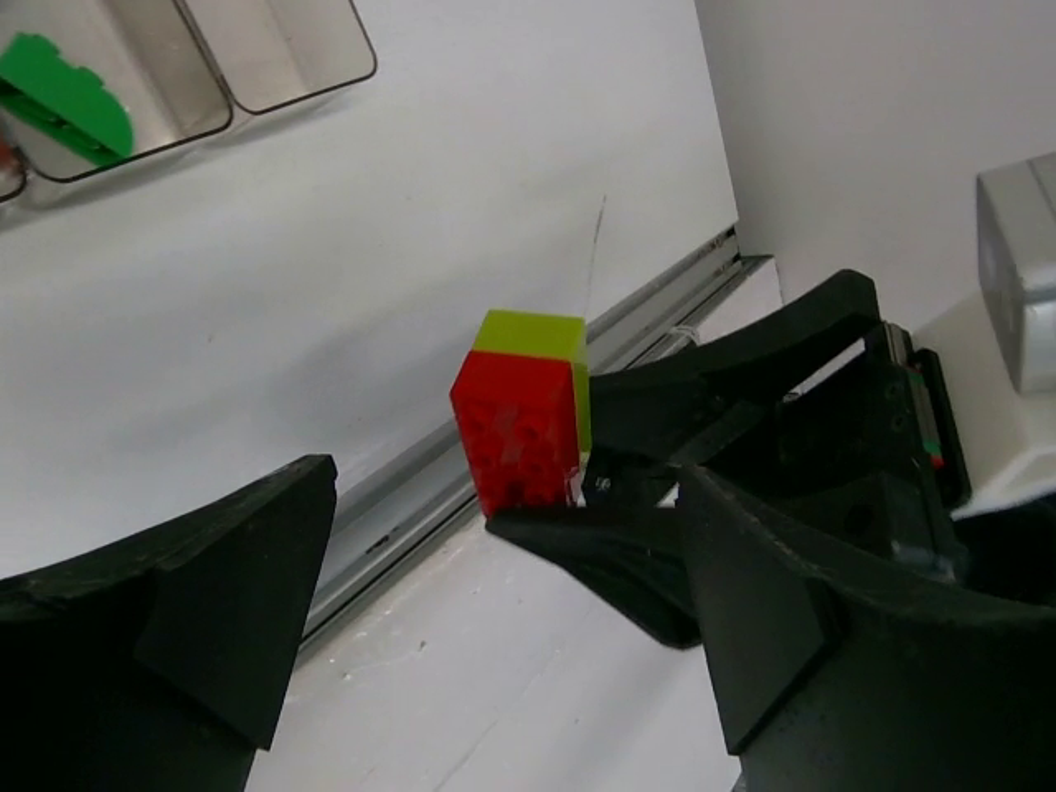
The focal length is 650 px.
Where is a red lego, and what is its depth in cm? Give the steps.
Position in the image: (512, 400)
Edges: (461, 435), (574, 425)
Span in the image = sqrt((574 - 461)**2 + (435 - 425)**2) = 113 px
Physical span ~ 3.4 cm
Depth = focal length * physical span / span in the image = 650 * 3.4 / 113 = 19.6 cm
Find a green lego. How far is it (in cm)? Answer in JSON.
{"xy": [63, 99], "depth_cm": 24.0}
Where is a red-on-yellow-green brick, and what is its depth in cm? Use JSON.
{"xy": [548, 337], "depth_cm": 19.7}
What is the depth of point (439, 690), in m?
0.420
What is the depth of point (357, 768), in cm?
37.7
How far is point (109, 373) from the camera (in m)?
0.284
